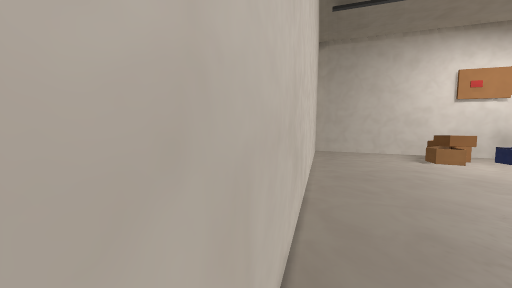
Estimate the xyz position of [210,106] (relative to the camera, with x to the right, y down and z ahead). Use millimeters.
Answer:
(-48, -39, 206)

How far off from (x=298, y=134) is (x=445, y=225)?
1.06 meters

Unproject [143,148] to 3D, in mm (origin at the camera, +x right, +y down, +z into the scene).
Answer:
(-74, 3, 129)

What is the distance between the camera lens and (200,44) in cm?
18.5

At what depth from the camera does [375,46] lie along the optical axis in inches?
237.35

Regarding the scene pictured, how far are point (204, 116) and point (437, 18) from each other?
7.53 m

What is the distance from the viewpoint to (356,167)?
3301mm

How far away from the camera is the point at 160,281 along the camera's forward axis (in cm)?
14.7

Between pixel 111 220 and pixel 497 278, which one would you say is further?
pixel 497 278

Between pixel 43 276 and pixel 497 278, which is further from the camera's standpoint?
pixel 497 278

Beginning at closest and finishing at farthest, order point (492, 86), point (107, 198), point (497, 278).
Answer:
1. point (107, 198)
2. point (497, 278)
3. point (492, 86)

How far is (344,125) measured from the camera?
6386mm

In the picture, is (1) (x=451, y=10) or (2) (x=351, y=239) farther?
(1) (x=451, y=10)

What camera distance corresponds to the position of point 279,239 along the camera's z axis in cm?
63.2

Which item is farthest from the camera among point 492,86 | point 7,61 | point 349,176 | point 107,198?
point 492,86

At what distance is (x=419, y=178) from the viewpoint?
2524 mm

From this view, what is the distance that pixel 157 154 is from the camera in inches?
5.52

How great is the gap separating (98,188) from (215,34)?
18.1 cm

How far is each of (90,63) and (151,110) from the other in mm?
42

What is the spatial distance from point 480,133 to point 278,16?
776.4cm

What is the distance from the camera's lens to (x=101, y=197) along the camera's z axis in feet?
0.34

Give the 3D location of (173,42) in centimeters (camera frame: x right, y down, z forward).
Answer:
(-6.3, -7.8, 15.1)

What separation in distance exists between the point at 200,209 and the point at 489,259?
1.34 m
